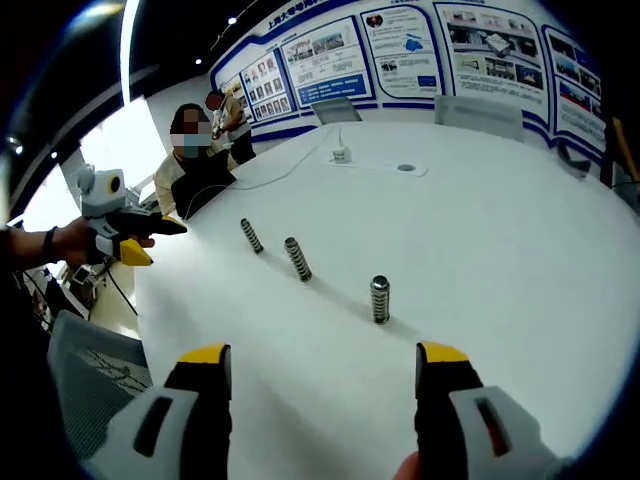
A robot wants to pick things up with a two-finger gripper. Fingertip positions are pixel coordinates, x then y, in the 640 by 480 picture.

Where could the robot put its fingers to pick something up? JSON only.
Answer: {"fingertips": [[360, 304], [401, 301]]}

